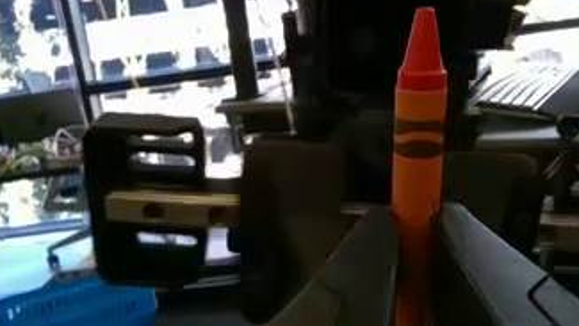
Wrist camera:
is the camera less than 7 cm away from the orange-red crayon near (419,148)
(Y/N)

N

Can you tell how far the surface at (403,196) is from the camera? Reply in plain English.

The depth is 9.5 cm.

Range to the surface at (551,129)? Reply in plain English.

Roughly 87.6 cm from the viewpoint.

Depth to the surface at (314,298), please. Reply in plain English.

Somewhere near 7.0 cm.

